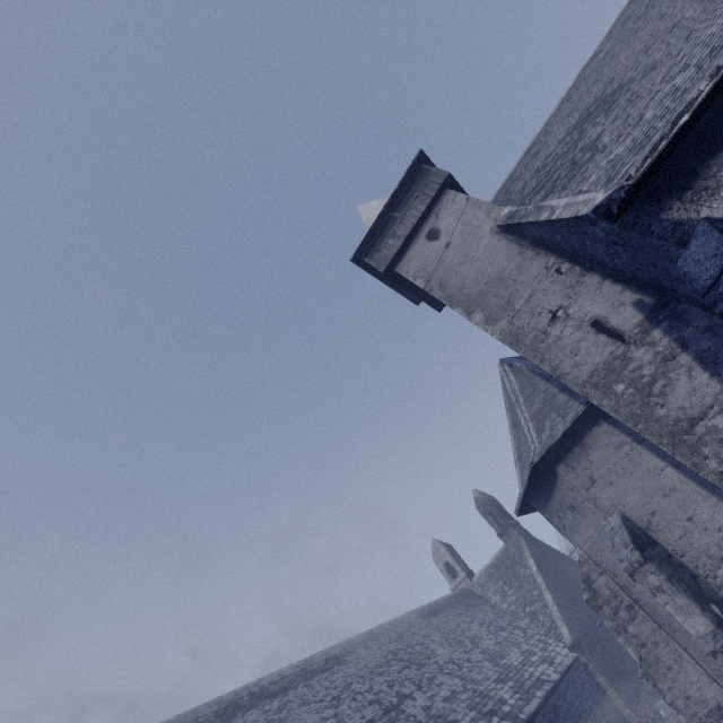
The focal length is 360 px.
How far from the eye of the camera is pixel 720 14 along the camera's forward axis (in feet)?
19.7

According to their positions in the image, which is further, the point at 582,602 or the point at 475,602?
the point at 475,602

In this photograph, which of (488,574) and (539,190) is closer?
(539,190)

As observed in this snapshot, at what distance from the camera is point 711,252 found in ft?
14.9

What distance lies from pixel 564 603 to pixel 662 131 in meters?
23.5

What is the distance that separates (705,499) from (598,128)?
919cm

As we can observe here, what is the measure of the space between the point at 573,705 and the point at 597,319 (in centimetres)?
1633

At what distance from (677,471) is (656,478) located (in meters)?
0.48

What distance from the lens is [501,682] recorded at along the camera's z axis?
14.5 meters

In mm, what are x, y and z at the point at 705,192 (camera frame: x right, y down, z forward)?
(4806, -2360, 5051)

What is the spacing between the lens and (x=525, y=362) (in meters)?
14.3

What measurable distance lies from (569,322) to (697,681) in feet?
34.4

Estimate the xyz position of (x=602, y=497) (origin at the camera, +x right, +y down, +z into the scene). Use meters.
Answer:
(6.88, 3.88, 10.31)

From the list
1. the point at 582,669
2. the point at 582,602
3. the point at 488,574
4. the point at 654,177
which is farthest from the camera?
the point at 488,574

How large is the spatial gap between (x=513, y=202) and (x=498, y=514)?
2334 cm

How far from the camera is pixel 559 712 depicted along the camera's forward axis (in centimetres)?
1366

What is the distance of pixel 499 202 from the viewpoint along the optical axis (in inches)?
448

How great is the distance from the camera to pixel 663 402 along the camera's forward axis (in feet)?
21.9

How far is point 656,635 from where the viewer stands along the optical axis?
34.1 feet

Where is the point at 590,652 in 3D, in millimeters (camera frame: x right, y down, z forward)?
(10985, 13969, 17359)

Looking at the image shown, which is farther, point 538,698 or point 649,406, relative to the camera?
point 538,698

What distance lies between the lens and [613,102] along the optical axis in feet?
25.8

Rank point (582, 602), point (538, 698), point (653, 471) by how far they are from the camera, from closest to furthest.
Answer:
1. point (653, 471)
2. point (538, 698)
3. point (582, 602)
